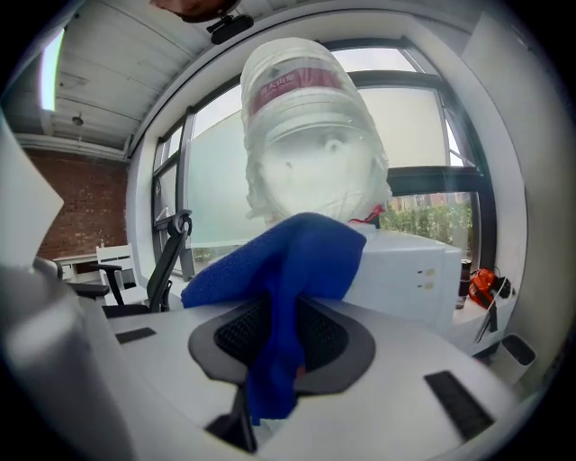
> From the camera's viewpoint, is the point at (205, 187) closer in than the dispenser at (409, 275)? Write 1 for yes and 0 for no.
0
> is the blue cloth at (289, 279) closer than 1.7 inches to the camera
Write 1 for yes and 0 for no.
0
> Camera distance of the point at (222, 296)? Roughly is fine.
3 inches.
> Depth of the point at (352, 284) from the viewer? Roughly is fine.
4 inches.
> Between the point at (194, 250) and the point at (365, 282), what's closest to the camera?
The point at (365, 282).
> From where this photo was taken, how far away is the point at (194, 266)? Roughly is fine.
52 inches.
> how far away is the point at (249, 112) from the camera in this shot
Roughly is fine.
8 inches.
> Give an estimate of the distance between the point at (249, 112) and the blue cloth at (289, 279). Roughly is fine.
11 inches.
